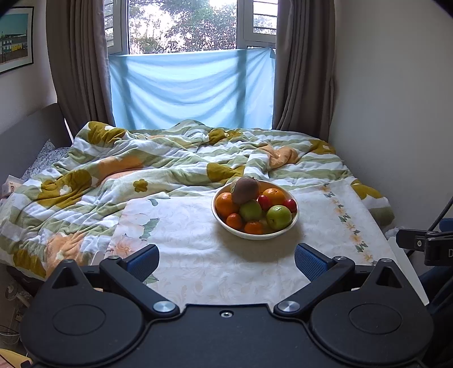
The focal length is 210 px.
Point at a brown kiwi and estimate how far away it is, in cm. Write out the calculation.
Position in the image: (246, 189)
Edge pixels: (231, 194), (258, 184)
Apparent size = √((258 − 231)² + (194 − 184)²) = 29 px
True size ≈ 5.8 cm
Distance = focal length × true size / apparent size = 210 × 5.8 / 29 = 42.0 cm
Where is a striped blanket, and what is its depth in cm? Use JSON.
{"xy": [63, 214], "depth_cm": 71.1}
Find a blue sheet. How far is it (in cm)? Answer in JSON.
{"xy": [225, 88], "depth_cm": 145.9}
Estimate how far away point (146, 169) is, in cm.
96.1
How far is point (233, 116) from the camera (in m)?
1.59
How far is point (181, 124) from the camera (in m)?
1.37
